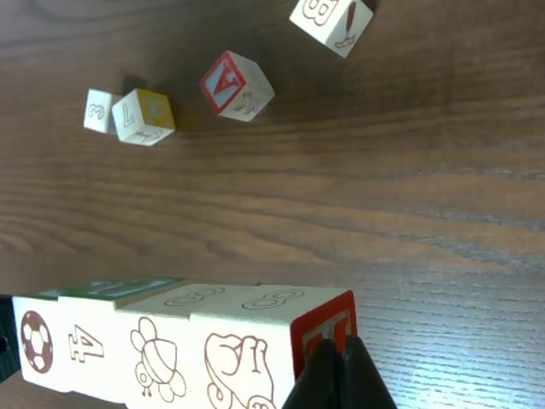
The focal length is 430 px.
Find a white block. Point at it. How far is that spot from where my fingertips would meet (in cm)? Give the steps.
Where the fingertips would meet: at (327, 373), depth ≈ 9.5 cm
White block: at (236, 87), depth ≈ 26.3 cm
Forward = object depth - fingertip depth = 26.3 - 9.5 = 16.8 cm
Right of the fingertips ≈ -5.6 cm
Down from the fingertips ≈ -11.4 cm
Total distance = √(forward² + right² + down²) = √(16.8² + (-5.6)² + (-11.4)²) = 21.1 cm
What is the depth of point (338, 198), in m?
0.265
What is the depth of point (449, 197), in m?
0.233
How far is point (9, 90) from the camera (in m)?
0.449
